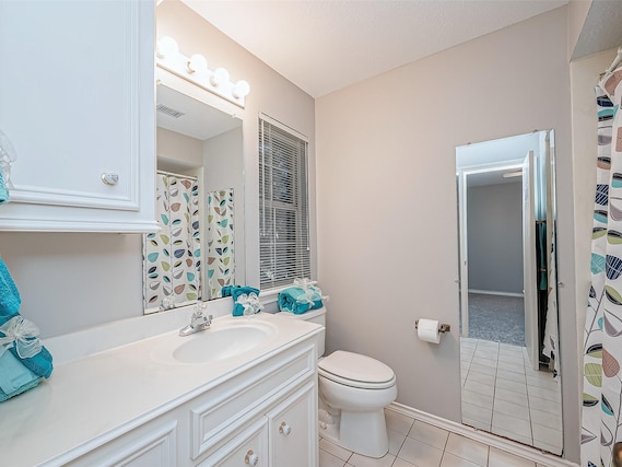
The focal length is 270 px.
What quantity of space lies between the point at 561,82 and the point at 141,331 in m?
2.33

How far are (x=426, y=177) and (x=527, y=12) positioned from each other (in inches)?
37.2

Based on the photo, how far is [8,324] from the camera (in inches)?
25.7

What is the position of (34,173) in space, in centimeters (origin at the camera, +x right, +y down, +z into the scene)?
(-69, -15, 64)

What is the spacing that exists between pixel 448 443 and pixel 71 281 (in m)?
2.08

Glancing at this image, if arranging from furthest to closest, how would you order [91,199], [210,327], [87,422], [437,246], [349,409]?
1. [437,246]
2. [349,409]
3. [210,327]
4. [91,199]
5. [87,422]

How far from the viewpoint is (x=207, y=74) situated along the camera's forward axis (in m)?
1.38

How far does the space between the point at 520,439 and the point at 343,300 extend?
123 cm

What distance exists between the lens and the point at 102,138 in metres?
0.76

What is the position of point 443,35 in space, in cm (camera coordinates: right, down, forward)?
(77, -117, 163)

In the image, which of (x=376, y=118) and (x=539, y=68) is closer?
(x=539, y=68)

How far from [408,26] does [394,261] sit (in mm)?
1411

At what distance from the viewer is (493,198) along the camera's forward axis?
5.50 feet

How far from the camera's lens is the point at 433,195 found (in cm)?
179

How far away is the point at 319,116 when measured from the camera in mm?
2255

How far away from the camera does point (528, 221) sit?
62.6 inches

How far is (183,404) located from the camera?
2.26 feet

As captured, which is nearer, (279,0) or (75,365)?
(75,365)

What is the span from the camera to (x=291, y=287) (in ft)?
6.14

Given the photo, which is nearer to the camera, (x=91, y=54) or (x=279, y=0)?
(x=91, y=54)

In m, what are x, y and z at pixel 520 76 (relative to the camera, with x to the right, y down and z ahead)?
(1.15, -0.87, 1.56)

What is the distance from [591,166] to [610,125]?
0.21 m

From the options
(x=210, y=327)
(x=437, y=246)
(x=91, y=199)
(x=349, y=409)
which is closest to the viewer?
(x=91, y=199)
